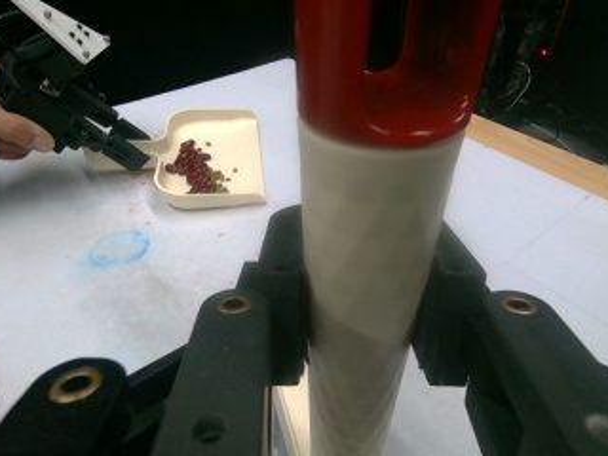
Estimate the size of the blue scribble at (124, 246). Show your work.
Real size ≈ 4.9 cm
Edges: (90, 252), (149, 243)
Size in pixels = sqrt((149 - 90)^2 + (252 - 243)^2) = 60 px
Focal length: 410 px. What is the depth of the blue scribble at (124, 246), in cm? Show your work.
Distance from the camera = focal length * real size / size in pixels = 410 * 4.9 / 60 = 33.5 cm
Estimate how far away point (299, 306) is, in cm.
7.9
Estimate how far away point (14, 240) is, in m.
0.363
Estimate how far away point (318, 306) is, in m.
0.081
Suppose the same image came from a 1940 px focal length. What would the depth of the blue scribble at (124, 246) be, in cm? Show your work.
Distance from the camera = focal length * real size / size in pixels = 1940 * 4.9 / 60 = 158.4 cm
